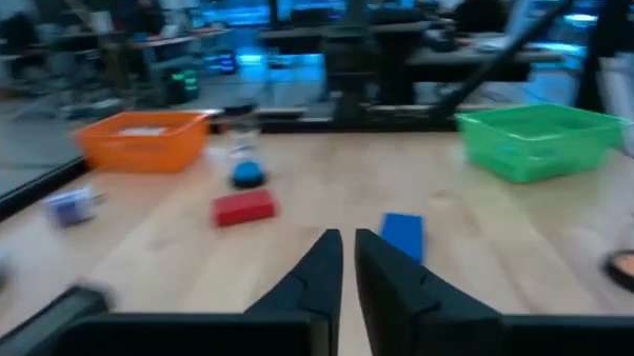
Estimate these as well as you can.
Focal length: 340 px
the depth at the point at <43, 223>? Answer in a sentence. The camera is separated from the point at <43, 223> by 0.35 m.
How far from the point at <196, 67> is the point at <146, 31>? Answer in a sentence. The point at <196, 67> lies at a distance from the point at <146, 31> of about 0.65 m.
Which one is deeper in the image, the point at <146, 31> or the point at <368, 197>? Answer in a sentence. In terms of distance to the camera, between the point at <368, 197> and the point at <146, 31> the larger belongs to the point at <146, 31>.
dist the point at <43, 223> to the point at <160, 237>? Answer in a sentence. The Euclidean distance from the point at <43, 223> to the point at <160, 237> measures 0.14 m.
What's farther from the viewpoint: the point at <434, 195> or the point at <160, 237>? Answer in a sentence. Measured from the camera, the farther of the point at <434, 195> and the point at <160, 237> is the point at <434, 195>.
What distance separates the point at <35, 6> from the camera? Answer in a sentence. From the lens, the point at <35, 6> is about 3.38 m away.
